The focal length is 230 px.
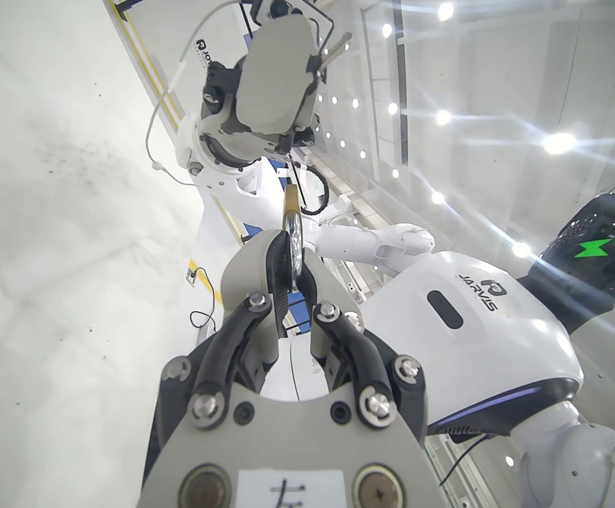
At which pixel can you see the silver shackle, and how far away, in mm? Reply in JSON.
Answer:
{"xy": [293, 250], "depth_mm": 117}

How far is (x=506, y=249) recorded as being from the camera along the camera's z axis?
138.93 inches

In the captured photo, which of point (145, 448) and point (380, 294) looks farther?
point (380, 294)

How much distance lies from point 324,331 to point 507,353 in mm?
351

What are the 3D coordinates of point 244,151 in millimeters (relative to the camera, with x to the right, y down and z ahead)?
(-49, -93, 207)

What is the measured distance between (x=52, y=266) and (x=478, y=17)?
4.585 metres

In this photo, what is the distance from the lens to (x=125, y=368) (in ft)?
0.761

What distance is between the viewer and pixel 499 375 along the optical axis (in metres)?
0.283

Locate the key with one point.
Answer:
[339,46]

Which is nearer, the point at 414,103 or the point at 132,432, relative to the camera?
the point at 132,432

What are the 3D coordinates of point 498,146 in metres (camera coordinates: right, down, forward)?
(2.828, -1.522, 3.079)

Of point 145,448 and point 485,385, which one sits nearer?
point 145,448

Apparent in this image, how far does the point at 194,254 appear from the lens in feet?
6.569

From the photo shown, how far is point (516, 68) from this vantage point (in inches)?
96.76

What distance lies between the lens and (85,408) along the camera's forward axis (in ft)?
0.581

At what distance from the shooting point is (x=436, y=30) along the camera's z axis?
10.180ft

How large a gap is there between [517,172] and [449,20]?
7.607 feet

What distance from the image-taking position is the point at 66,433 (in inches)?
6.06

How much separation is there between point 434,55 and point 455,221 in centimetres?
276.0
